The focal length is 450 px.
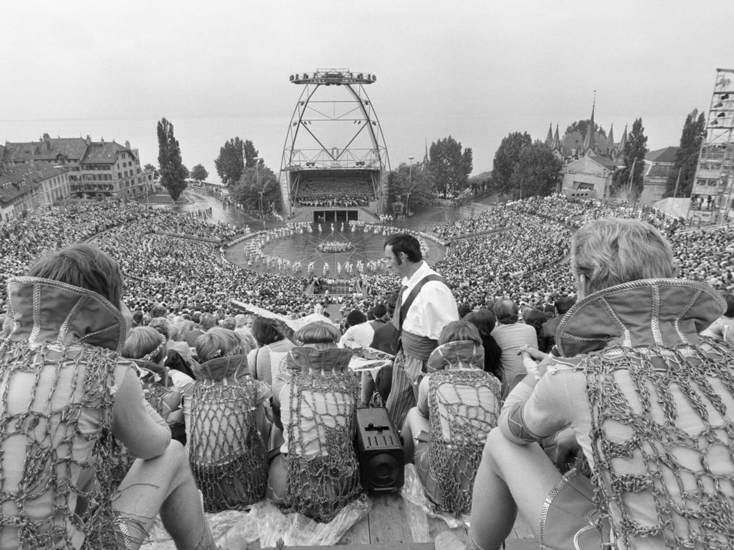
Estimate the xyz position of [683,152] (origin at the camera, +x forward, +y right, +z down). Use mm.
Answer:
(39222, 27076, -10517)

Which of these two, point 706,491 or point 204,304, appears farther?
point 204,304

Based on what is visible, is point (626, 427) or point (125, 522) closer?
point (626, 427)

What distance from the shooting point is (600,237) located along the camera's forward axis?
1701 mm

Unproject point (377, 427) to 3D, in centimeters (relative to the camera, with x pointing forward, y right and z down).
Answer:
(303, 7, 103)

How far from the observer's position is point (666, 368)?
1472 mm

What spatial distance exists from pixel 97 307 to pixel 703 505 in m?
2.16

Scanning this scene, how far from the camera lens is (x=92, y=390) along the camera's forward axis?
160 centimetres

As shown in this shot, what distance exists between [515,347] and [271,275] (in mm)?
20977

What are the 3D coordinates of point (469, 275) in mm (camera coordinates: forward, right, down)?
(20914, 4718, 15)

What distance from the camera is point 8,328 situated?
2837 millimetres

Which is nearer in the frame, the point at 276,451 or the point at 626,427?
the point at 626,427

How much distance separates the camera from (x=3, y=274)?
16.4 m

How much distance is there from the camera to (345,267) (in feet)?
84.3

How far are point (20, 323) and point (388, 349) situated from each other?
11.9ft

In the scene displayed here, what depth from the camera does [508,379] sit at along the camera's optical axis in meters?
3.95

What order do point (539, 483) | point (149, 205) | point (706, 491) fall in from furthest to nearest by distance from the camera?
point (149, 205), point (539, 483), point (706, 491)

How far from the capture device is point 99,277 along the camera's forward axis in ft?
5.83

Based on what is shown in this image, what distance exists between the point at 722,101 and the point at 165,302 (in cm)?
3014

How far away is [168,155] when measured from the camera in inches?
1749

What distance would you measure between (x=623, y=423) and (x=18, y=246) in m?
28.4

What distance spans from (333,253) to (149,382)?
27.0 meters

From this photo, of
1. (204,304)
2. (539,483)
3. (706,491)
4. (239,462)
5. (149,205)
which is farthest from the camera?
(149,205)
